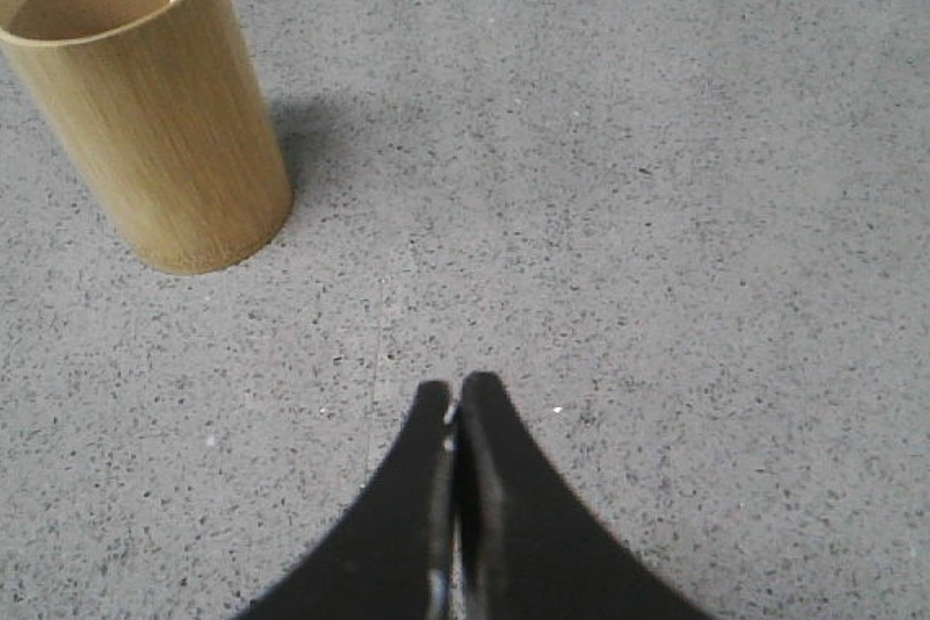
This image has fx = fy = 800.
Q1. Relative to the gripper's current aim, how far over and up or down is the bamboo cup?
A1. 11.3 cm left; 1.7 cm up.

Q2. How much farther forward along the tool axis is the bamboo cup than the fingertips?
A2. Around 17.8 cm.

